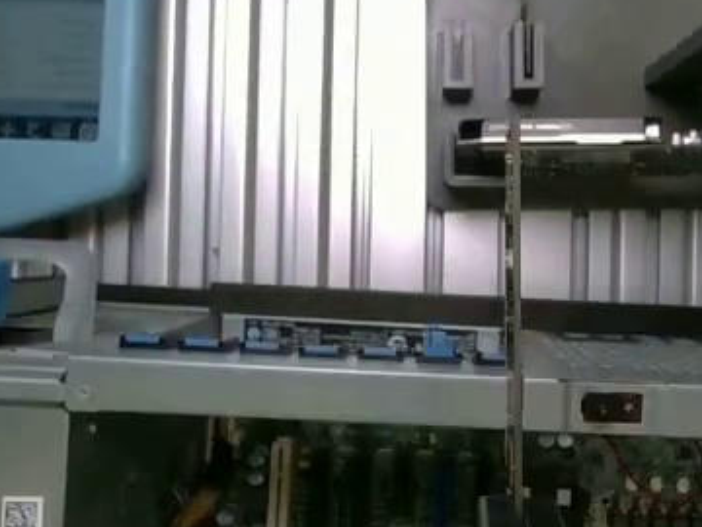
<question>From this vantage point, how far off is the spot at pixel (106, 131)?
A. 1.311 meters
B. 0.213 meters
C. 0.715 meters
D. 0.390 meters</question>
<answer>D</answer>
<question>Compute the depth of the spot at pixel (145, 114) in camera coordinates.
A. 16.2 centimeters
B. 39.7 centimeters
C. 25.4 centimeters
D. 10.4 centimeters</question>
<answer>B</answer>
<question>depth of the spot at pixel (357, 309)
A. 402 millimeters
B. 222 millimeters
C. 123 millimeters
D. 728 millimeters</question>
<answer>A</answer>
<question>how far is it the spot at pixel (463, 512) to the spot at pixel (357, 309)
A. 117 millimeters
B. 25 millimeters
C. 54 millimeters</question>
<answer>A</answer>
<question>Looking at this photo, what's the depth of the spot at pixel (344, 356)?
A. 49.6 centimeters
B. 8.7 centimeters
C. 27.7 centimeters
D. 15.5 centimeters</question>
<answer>C</answer>
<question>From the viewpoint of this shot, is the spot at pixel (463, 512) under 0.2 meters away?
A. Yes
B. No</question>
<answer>B</answer>
